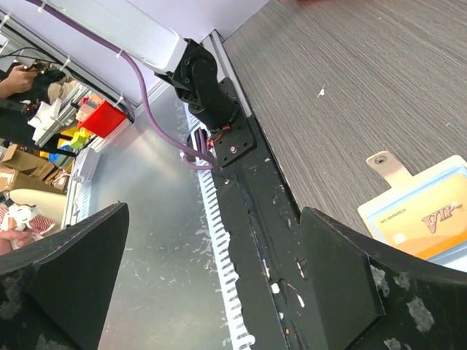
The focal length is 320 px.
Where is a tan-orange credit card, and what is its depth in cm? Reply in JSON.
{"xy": [451, 213], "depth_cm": 26.8}
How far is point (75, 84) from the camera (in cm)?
131.4
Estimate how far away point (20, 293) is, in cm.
6.9
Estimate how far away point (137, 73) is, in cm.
45.4
